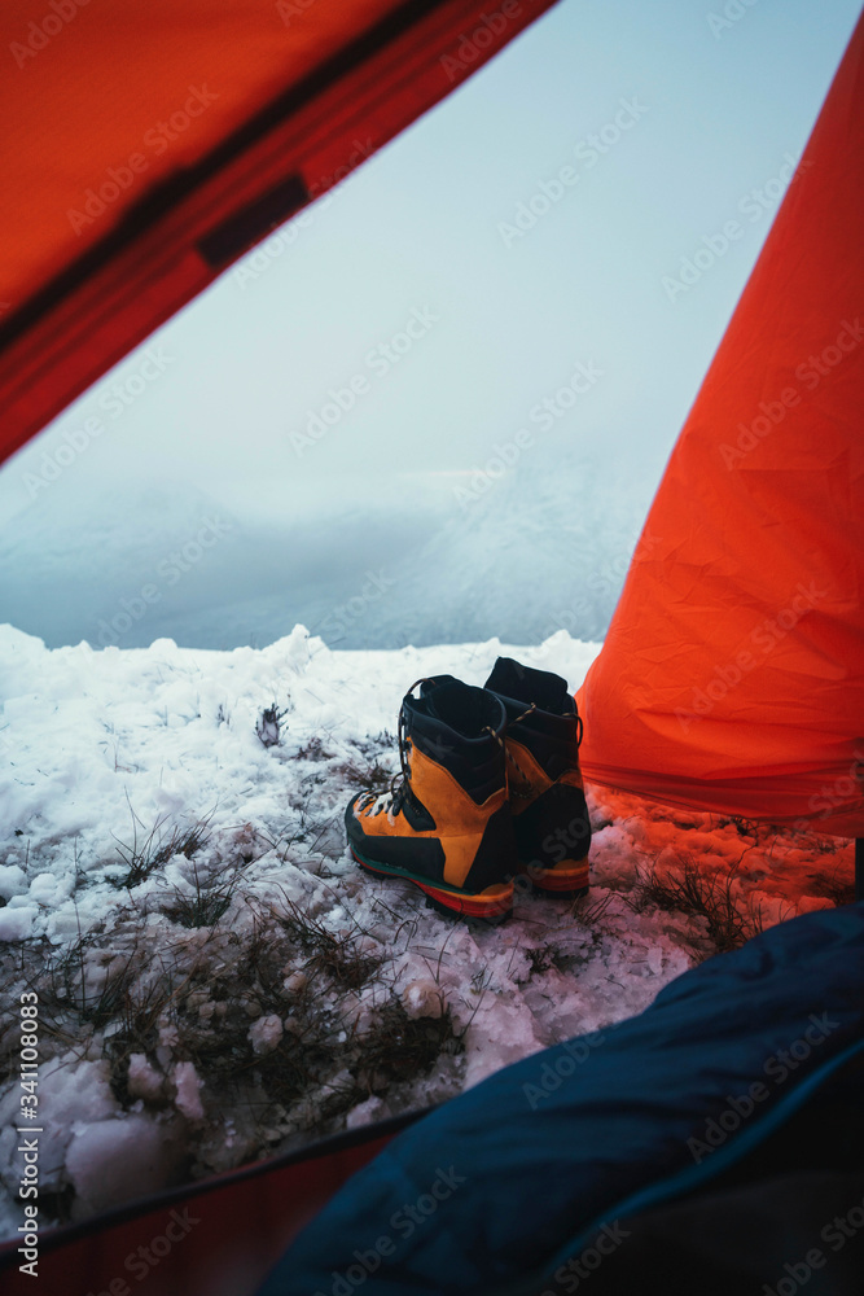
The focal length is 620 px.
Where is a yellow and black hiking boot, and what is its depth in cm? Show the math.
Location: (443, 805)
Endpoints: (443, 911), (446, 675)
Span in pixels = √((446 - 443)² + (911 - 675)²) = 236 px
Actual span ≈ 23.0 cm
Distance = focal length · actual span / span in pixels = 620 · 23.0 / 236 = 60.4 cm
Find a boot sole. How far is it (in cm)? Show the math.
Location: (447, 897)
Endpoints: (351, 853), (511, 913)
Span in pixels = √((511 - 351)² + (913 - 853)²) = 171 px
Actual span ≈ 16.1 cm
Distance = focal length · actual span / span in pixels = 620 · 16.1 / 171 = 58.4 cm
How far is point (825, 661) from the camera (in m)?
0.626
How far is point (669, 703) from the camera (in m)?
0.730
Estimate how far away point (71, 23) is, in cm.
37.1
